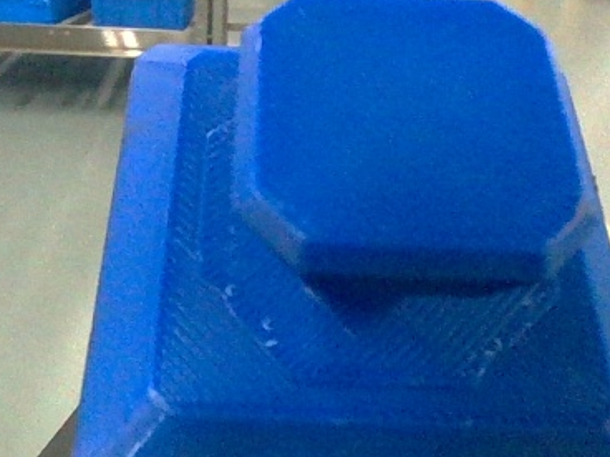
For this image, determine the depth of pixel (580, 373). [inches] 2.5
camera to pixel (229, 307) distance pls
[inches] 2.4
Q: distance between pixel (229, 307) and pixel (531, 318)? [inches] 1.1
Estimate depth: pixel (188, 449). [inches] 2.3
